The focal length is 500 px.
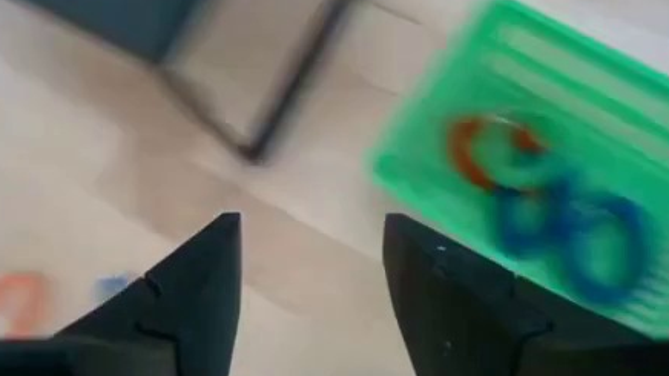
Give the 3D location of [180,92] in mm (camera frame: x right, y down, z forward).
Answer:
(-100, -62, 312)

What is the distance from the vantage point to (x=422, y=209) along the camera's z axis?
0.880ft

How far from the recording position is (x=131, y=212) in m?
0.298

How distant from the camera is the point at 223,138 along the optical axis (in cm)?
30.4

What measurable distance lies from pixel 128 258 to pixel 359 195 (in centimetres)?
14.4

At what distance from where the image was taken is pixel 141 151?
306 millimetres

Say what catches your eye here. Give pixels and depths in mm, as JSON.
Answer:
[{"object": "green bin", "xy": [620, 177], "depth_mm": 285}]

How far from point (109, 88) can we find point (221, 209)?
0.116 metres

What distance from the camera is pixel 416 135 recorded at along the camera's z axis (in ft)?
0.881

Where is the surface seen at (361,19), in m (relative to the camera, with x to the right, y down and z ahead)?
(0.017, -0.108, 0.315)

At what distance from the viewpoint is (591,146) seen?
28.9cm

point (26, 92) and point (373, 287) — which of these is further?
point (26, 92)

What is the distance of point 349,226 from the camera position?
290 millimetres

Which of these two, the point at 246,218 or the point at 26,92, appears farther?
the point at 26,92

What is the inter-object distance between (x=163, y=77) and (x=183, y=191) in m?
0.079

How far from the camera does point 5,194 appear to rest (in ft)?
0.999

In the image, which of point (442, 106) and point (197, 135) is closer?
point (442, 106)

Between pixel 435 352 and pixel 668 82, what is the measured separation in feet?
0.703
